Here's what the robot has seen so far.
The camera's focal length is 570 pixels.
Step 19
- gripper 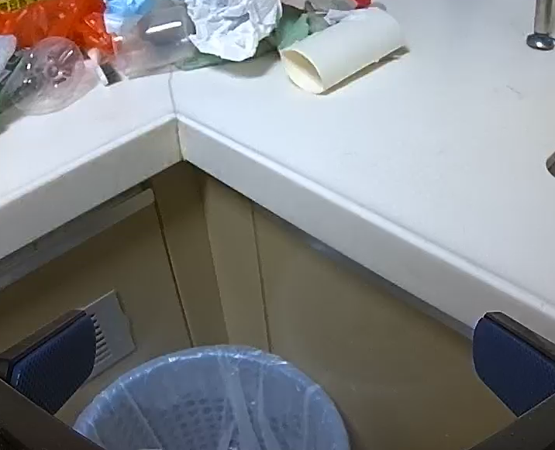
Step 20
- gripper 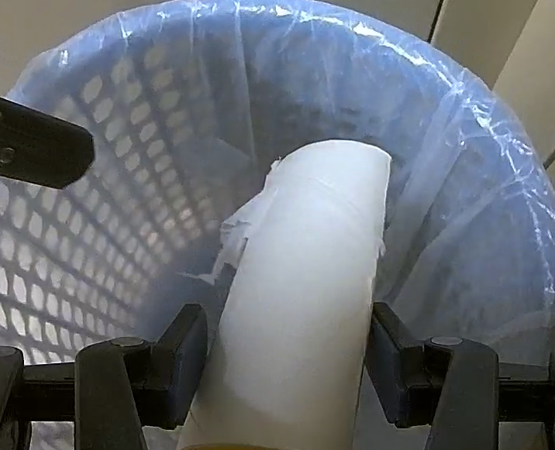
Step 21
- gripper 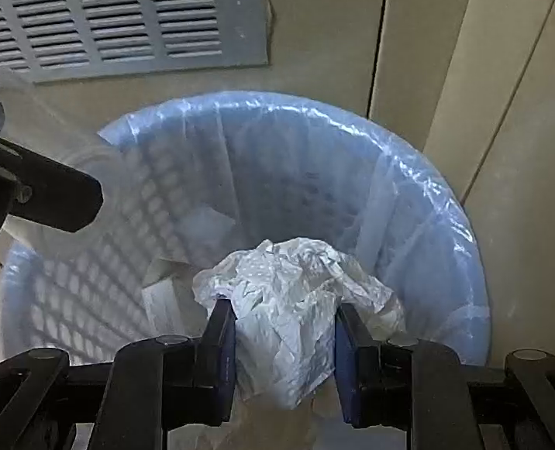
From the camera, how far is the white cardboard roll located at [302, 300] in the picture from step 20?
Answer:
Roughly 13.0 centimeters
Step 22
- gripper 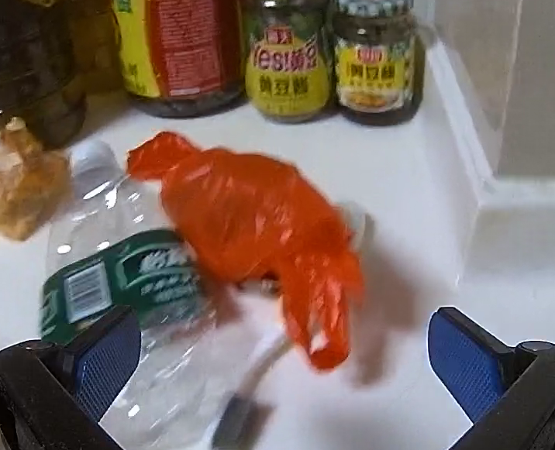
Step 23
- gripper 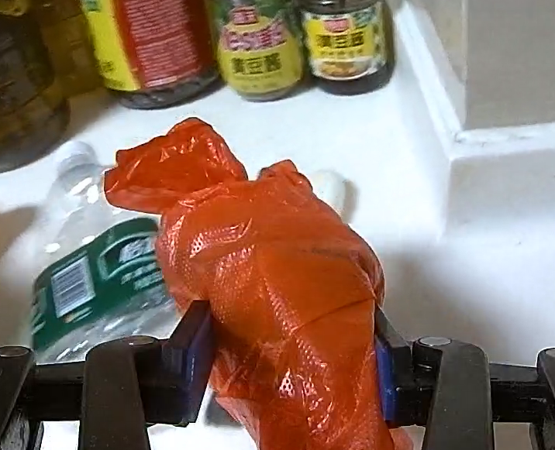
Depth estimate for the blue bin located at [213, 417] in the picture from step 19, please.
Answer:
Roughly 58.7 centimeters
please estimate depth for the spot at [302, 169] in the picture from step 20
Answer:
Roughly 16.7 centimeters
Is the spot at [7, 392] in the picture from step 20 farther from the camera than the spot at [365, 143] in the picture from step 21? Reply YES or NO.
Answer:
NO
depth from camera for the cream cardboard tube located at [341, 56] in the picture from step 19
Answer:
Roughly 44.2 centimeters
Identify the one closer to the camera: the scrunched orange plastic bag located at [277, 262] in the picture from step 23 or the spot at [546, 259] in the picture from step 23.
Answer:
The scrunched orange plastic bag located at [277, 262] in the picture from step 23
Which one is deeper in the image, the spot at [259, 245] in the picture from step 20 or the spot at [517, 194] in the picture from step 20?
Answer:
The spot at [517, 194] in the picture from step 20
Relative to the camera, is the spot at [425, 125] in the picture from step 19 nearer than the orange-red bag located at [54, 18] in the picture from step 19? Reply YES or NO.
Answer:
YES
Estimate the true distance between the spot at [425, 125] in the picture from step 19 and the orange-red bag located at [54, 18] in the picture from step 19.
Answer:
Roughly 35.5 centimeters
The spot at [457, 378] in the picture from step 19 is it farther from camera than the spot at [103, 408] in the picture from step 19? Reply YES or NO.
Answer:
NO
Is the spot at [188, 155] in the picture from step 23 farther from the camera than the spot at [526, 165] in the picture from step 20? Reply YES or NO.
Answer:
NO
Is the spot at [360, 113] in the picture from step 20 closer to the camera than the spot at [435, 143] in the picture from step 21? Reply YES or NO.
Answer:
YES
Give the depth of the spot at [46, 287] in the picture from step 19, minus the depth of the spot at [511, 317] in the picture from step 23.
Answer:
17.7 centimeters
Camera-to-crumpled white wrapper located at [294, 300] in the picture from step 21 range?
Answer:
Roughly 13.5 centimeters
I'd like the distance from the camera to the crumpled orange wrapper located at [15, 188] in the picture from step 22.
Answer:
Roughly 33.9 centimeters
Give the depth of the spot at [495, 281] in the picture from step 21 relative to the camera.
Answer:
Roughly 26.7 centimeters
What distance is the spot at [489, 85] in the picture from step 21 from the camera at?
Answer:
Roughly 25.6 centimeters
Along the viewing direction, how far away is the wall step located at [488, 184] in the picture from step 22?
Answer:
Roughly 27.7 centimeters
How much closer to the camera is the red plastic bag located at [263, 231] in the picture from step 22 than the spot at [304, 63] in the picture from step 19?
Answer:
19.6 centimeters
